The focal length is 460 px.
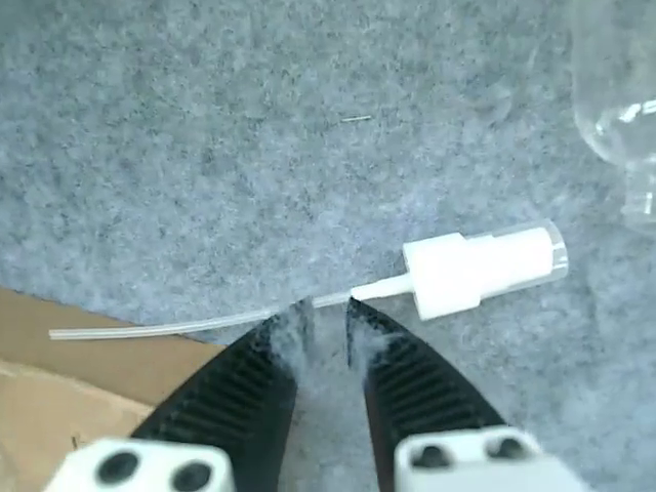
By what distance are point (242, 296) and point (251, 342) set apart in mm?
43

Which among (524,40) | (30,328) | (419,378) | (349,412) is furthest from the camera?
(349,412)

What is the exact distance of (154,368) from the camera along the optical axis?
0.139m

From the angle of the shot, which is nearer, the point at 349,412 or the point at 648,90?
the point at 648,90

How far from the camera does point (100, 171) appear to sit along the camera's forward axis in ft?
0.471

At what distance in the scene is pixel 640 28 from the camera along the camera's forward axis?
0.387 feet

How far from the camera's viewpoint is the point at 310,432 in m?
0.168

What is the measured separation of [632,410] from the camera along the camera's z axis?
153mm

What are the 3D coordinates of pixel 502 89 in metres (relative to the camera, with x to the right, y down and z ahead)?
(0.048, -0.042, 0.126)

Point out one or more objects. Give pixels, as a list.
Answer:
- cardboard box [62,390]

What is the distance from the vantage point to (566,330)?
14.6cm

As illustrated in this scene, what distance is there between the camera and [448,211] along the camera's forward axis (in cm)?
13.7

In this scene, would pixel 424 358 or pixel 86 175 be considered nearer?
pixel 424 358

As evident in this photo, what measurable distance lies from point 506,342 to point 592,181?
0.055m

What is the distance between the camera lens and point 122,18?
12.9 cm

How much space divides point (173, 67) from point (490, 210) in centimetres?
10.0

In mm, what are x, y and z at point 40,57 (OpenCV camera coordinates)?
(-83, -54, 134)

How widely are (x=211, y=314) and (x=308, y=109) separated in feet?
0.244
